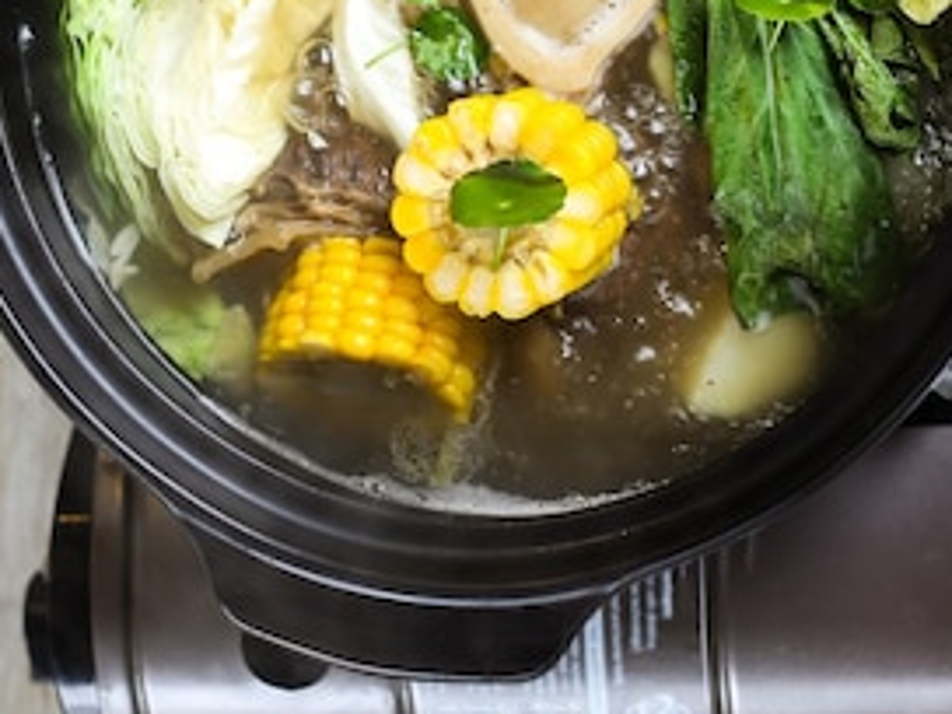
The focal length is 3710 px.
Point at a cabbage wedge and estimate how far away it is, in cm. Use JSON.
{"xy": [155, 15], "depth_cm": 89.4}
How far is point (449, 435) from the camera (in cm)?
88.4
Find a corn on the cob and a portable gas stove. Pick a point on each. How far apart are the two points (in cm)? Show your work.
Corn on the cob: at (523, 246), depth ≈ 85.8 cm
Portable gas stove: at (817, 596), depth ≈ 93.3 cm
Gap in the image plane ≈ 11.8 cm
Depth gap = 93.3 − 85.8 = 7.5 cm
Straight-line distance = √(gap in the image plane² + depth gap²) = √(11.8² + 7.5²) = 14.0 cm
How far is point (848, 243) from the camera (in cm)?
86.4
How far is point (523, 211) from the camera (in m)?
0.842
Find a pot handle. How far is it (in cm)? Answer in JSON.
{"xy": [390, 621], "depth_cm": 87.3}
